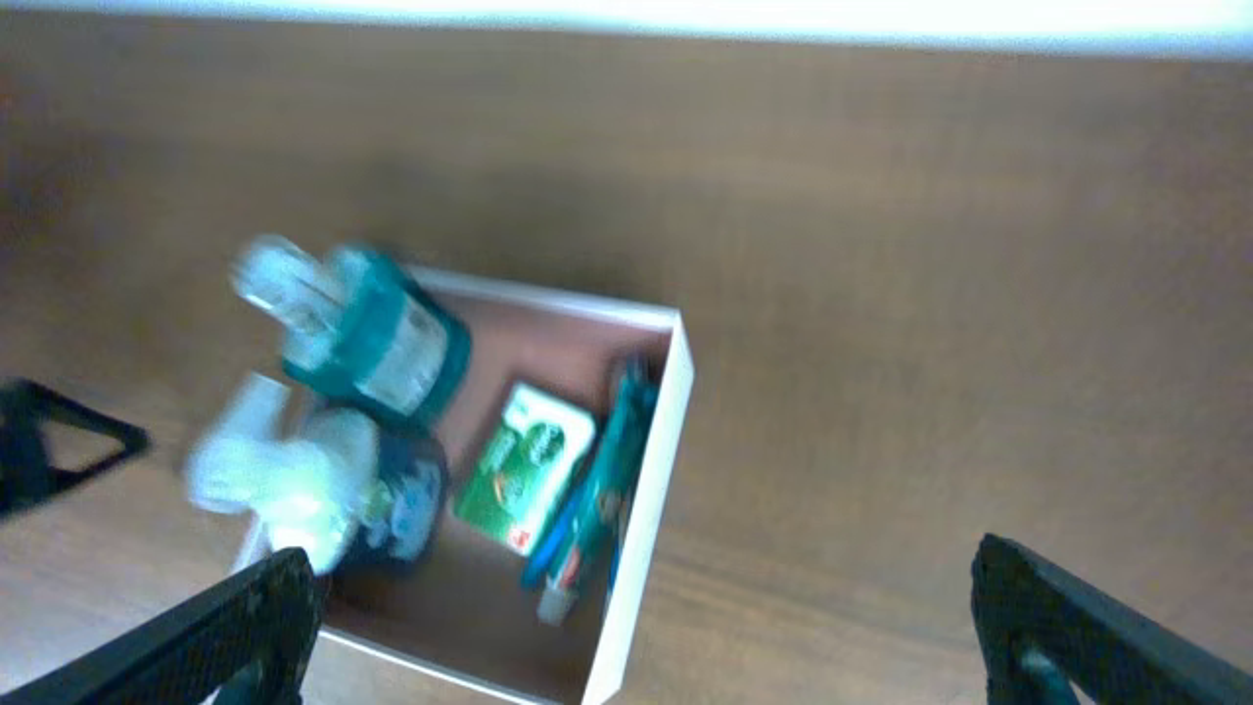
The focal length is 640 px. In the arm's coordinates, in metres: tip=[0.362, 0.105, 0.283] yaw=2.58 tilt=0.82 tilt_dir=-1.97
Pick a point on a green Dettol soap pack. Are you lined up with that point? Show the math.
Green Dettol soap pack: at (511, 496)
Where the gripper would land, going straight down: (705, 596)
Offset right in the image ≈ -0.108 m
Offset up in the image ≈ 0.054 m
Image right, in the arm's axes = (cos(yaw), sin(yaw)) = (cos(2.58), sin(2.58)) = (-0.846, 0.533)
Image up, in the arm's axes = (-sin(yaw), cos(yaw)) = (-0.533, -0.846)
Move = offset right × image right + offset up × image up = -0.108 × (-0.846, 0.533) + 0.054 × (-0.533, -0.846) = (0.063, -0.103) m
New position = tip + move = (0.362, 0.105) + (0.063, -0.103) = (0.425, 0.002) m
Distance to move = √(0.063² + (-0.103)²) = 0.121 m
Lined up (within 0.02 m)? 0.121 ≥ 0.02, so no
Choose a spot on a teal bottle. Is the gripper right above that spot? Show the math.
Teal bottle: at (376, 343)
Where the gripper would land, going straight down: (705, 596)
Offset right in the image ≈ -0.164 m
Offset up in the image ≈ 0.124 m
Image right, in the arm's axes = (cos(yaw), sin(yaw)) = (cos(2.58), sin(2.58)) = (-0.846, 0.533)
Image up, in the arm's axes = (-sin(yaw), cos(yaw)) = (-0.533, -0.846)
Move = offset right × image right + offset up × image up = -0.164 × (-0.846, 0.533) + 0.124 × (-0.533, -0.846) = (0.073, -0.192) m
New position = tip + move = (0.362, 0.105) + (0.073, -0.192) = (0.435, -0.087) m
Distance to move = √(0.073² + (-0.192)²) = 0.205 m
Lined up (within 0.02 m)? 0.205 ≥ 0.02, so no
